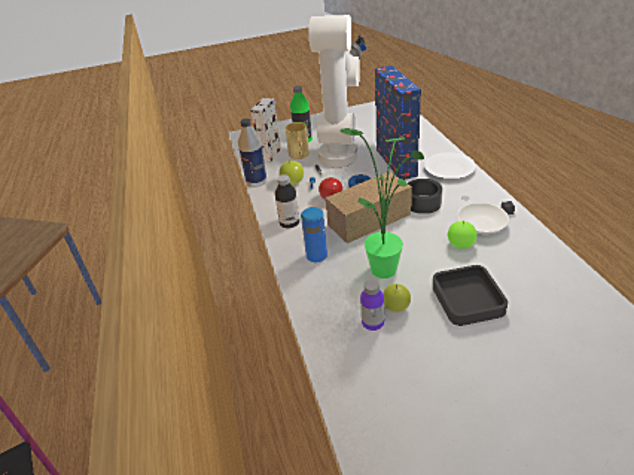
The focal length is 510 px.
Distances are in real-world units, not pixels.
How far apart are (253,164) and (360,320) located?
61.3 cm

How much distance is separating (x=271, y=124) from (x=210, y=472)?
1024mm

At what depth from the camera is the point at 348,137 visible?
150.6 centimetres

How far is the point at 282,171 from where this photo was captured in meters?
1.474

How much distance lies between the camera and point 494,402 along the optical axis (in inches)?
36.11

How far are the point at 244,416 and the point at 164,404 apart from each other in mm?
1329

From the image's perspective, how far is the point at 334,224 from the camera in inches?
51.39

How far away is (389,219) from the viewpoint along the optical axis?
1.317m

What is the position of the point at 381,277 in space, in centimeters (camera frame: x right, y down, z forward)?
(14.8, 9.0, 117.6)

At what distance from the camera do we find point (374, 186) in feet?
4.294

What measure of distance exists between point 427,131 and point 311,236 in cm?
73.3

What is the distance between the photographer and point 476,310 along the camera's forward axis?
1.043 m

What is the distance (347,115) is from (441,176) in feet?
1.085

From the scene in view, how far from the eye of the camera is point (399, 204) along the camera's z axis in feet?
4.290

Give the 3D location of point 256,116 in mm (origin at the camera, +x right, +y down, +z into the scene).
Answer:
(-185, -372, 1535)

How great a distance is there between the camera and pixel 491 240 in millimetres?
1246

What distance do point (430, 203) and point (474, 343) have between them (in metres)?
0.430

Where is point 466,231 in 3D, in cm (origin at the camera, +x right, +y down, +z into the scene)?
(34.8, -1.6, 119.1)
